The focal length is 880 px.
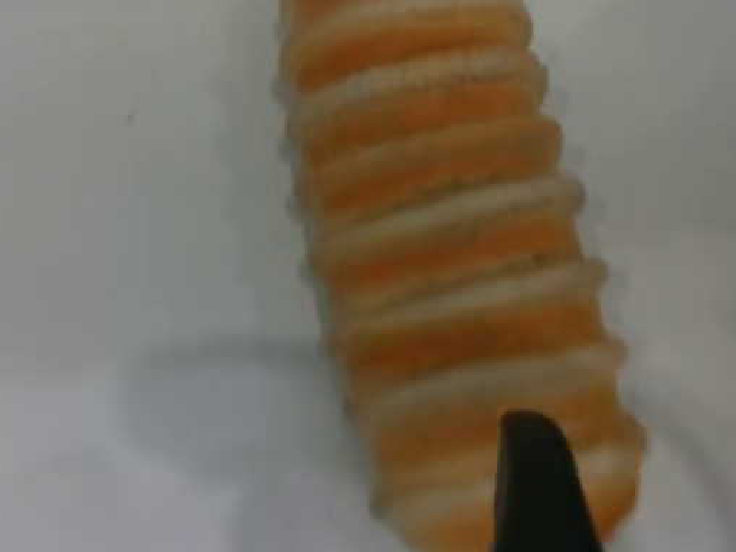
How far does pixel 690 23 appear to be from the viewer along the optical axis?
0.810ft

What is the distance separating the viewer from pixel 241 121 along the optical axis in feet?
0.758

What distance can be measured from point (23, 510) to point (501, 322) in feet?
0.393

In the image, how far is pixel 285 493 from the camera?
8.40 inches

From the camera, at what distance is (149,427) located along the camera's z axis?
214 millimetres

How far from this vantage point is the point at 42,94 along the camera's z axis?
228 millimetres

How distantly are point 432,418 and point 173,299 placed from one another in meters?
0.077

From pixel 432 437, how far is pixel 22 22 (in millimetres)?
151

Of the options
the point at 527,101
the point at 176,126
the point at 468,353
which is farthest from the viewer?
the point at 176,126

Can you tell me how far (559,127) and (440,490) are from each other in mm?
93

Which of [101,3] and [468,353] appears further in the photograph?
[101,3]

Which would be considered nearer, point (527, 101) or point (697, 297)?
point (527, 101)

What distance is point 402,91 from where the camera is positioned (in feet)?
0.645

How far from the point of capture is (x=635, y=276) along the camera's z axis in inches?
9.11

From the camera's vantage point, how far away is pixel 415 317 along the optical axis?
18.6 cm

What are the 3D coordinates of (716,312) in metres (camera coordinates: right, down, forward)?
(0.091, 0.009, 0.231)

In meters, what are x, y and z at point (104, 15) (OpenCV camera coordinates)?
(-0.069, -0.069, 0.233)

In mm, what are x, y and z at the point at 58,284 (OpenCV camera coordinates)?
(-76, 2, 219)

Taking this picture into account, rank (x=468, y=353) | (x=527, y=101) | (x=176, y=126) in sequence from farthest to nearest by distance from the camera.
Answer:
1. (x=176, y=126)
2. (x=527, y=101)
3. (x=468, y=353)

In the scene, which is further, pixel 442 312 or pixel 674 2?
pixel 674 2

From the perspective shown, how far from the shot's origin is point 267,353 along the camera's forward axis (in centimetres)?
22.0

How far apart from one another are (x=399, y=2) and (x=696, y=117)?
3.66 inches

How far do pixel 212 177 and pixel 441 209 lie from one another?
0.226 feet
